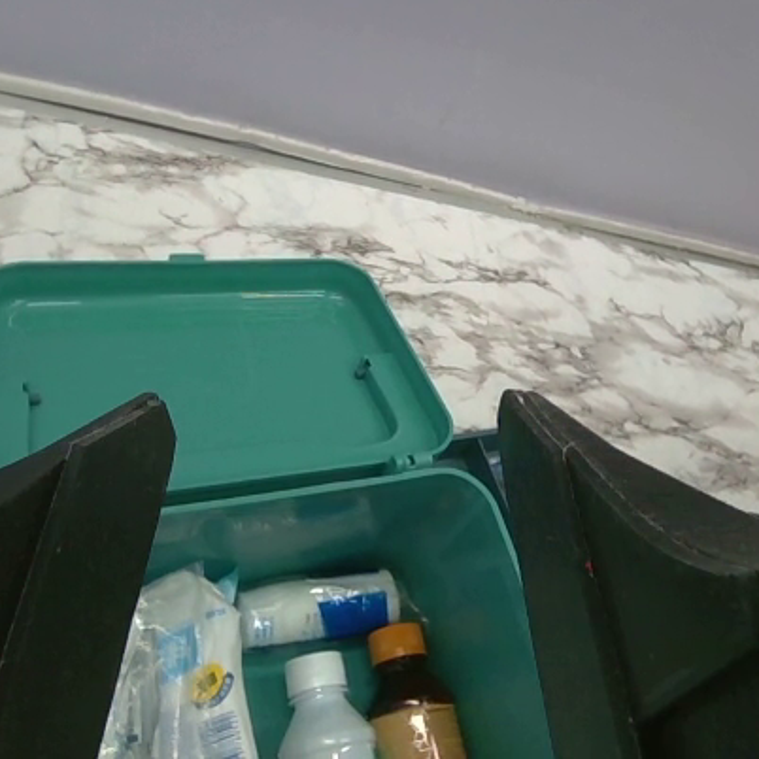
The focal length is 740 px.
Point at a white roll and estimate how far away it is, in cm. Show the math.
Position in the image: (316, 608)
Edges: (316, 580), (323, 638)
Apparent size = √((323 − 316)² + (638 − 580)²) = 58 px
Physical size ≈ 2.9 cm
Distance from the camera = focal length × physical size ÷ apparent size = 740 × 2.9 ÷ 58 = 37.0 cm
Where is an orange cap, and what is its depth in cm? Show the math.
Position in the image: (397, 642)
Edges: (370, 647), (421, 636)
Apparent size = √((421 − 370)² + (647 − 636)²) = 52 px
Physical size ≈ 2.7 cm
Distance from the camera = focal length × physical size ÷ apparent size = 740 × 2.7 ÷ 52 = 38.4 cm
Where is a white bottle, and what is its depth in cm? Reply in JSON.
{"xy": [325, 712], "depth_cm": 34.1}
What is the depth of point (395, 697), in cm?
35.5
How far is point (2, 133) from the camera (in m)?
0.548
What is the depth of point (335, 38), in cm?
58.0
